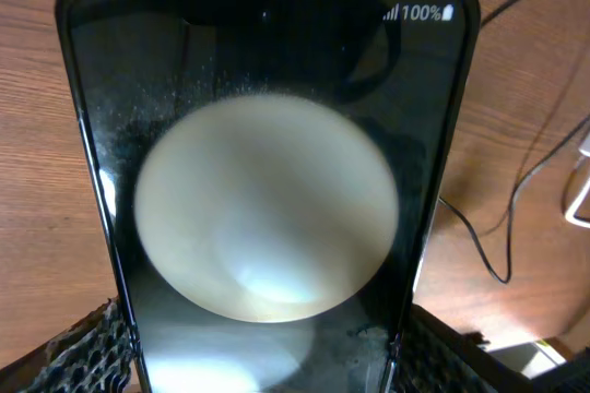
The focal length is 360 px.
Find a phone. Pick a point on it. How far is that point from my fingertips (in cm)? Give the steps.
Where the fingertips would meet: at (268, 322), depth ≈ 9.5 cm
Phone: at (369, 56), depth ≈ 6.5 cm
Forward = object depth - fingertip depth = 6.5 - 9.5 = -3.0 cm
Right of the fingertips ≈ 1.9 cm
Down from the fingertips ≈ -5.9 cm
Distance = sqrt(forward^2 + right^2 + down^2) = sqrt((-3.0)^2 + 1.9^2 + (-5.9)^2) = 6.9 cm
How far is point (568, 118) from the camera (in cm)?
39.1
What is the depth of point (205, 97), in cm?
6.7
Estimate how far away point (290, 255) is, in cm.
8.0
